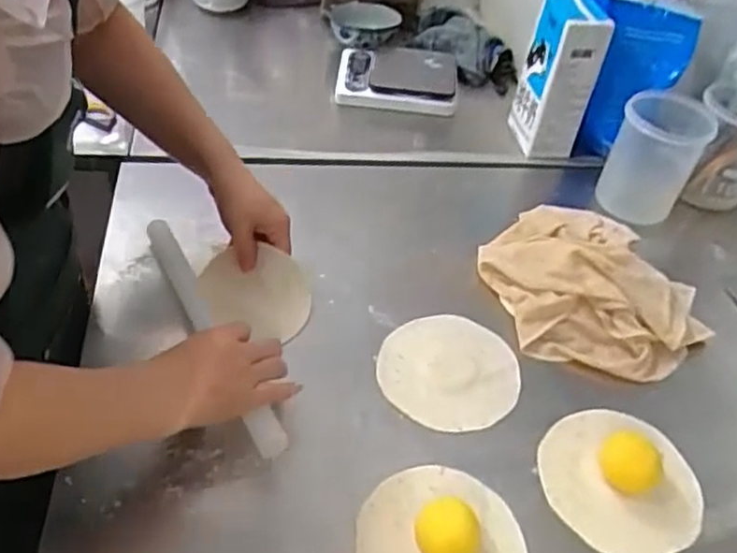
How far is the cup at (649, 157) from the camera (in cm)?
89.1
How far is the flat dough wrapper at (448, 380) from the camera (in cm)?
71.8
